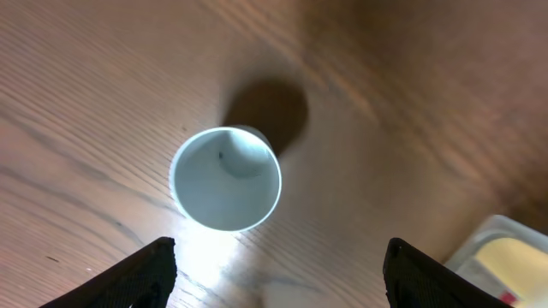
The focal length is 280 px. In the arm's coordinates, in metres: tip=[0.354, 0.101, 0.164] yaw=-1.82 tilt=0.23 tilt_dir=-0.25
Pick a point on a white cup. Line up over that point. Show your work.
White cup: pixel (225, 174)
Going straight down, the gripper lands at: (274, 150)
Gap right in the image ≈ -0.047 m
Gap up in the image ≈ -0.023 m
Image right, in the arm's axes = (cos(yaw), sin(yaw)) = (cos(-1.82), sin(-1.82)) = (-0.247, -0.969)
Image up, in the arm's axes = (-sin(yaw), cos(yaw)) = (0.969, -0.247)
Move = gap right × image right + gap up × image up = -0.047 × (-0.247, -0.969) + (-0.023) × (0.969, -0.247) = (-0.011, 0.051) m
Target = tip + move = (0.354, 0.101) + (-0.011, 0.051) = (0.343, 0.152) m
Distance to move = √((-0.011)² + 0.051²) = 0.052 m
Lined up already (within 0.02 m)? 0.052 ≥ 0.02, so no
